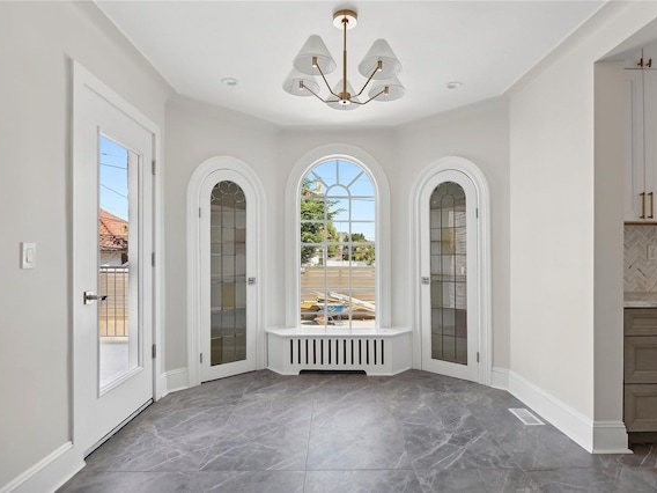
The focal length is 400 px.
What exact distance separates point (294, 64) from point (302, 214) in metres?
2.27

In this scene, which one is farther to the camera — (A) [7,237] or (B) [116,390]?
(B) [116,390]

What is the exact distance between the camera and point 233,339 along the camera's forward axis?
3.84m

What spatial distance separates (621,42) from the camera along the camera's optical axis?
6.96 feet

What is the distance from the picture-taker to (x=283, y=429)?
8.66 feet

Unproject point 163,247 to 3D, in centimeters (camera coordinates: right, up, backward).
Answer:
(-138, -1, -339)

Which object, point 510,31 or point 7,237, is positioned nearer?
point 7,237

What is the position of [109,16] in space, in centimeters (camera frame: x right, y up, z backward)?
(-123, 128, -227)

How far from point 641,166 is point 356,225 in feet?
7.91

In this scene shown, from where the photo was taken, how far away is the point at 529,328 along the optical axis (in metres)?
3.08

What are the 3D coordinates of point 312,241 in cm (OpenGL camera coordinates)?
(-16, 5, -421)

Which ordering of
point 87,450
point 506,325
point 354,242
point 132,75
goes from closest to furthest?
point 87,450 < point 132,75 < point 506,325 < point 354,242

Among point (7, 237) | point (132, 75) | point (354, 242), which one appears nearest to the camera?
point (7, 237)

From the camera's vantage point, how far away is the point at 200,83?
3146mm

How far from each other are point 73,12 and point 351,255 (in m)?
2.89

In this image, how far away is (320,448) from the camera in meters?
2.38

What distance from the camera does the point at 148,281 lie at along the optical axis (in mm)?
3060

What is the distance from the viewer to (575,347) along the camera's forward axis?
250 cm

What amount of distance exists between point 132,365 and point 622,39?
11.9 feet

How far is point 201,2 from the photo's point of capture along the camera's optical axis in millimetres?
2136

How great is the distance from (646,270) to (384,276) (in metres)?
2.13

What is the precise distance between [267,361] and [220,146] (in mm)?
2140

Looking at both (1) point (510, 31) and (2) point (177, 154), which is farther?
(2) point (177, 154)
